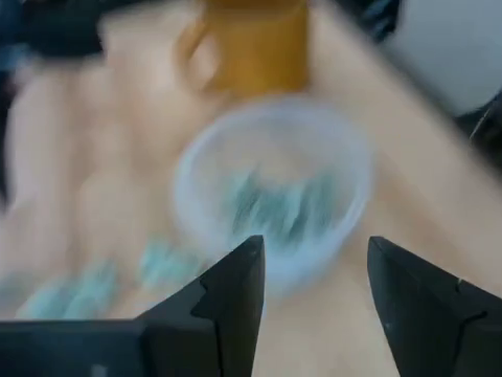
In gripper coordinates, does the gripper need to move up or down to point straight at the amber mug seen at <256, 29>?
up
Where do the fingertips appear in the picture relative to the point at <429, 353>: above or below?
above
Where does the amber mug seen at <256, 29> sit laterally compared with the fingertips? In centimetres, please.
left 3.5 cm
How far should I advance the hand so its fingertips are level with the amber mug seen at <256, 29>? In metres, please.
around 0.201 m
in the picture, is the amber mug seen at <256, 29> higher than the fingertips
yes
